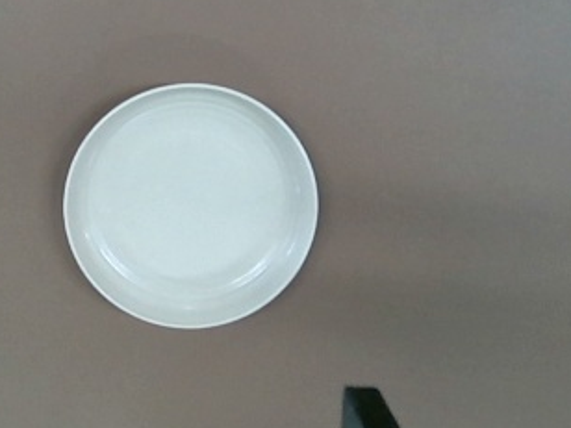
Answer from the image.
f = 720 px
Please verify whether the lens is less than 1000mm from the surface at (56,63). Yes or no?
Yes
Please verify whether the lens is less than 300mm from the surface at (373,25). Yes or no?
No
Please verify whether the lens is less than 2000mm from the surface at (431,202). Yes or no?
Yes
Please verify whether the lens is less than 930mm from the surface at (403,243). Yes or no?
Yes
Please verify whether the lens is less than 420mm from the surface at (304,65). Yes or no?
No
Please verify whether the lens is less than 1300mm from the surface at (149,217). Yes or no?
Yes
